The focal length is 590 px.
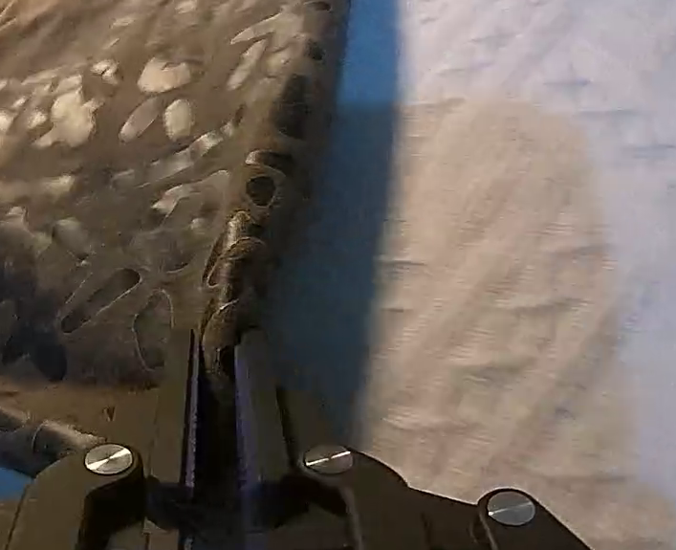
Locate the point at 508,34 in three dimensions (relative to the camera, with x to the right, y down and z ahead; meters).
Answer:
(0.059, -0.075, 0.179)

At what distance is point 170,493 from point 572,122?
13.8 centimetres

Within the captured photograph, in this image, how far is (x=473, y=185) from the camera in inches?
6.02

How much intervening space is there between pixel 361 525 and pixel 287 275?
3.54 inches

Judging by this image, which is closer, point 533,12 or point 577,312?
point 577,312

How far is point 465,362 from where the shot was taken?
0.130 m

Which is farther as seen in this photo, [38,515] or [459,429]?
[459,429]

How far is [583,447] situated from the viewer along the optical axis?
0.113m

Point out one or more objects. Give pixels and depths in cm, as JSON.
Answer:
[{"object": "bench", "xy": [650, 42], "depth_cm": 16.0}]

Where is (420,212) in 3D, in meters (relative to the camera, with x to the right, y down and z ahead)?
(0.022, -0.016, 0.153)

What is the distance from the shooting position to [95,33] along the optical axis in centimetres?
21.4

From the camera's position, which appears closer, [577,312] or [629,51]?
[577,312]

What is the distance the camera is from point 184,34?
0.201m

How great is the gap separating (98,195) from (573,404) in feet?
0.440

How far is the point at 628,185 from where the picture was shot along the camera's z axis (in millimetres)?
140

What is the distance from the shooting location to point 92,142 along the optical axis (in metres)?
0.171

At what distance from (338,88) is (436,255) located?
0.225 feet

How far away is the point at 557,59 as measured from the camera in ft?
0.547
